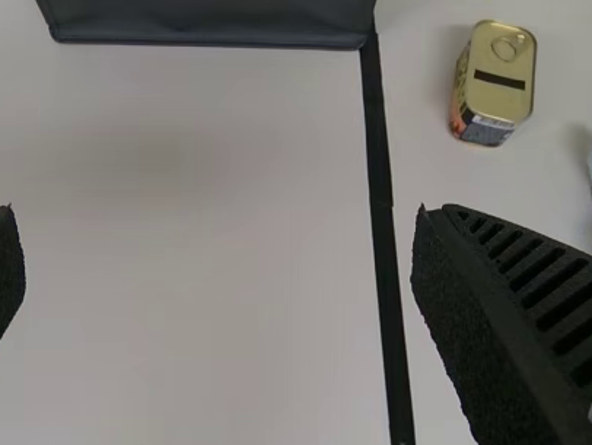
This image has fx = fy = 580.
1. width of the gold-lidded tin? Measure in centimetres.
Around 6.1 centimetres
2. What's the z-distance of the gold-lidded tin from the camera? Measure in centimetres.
Around 46.7 centimetres
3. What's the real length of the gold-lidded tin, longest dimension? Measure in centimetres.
Around 10.6 centimetres
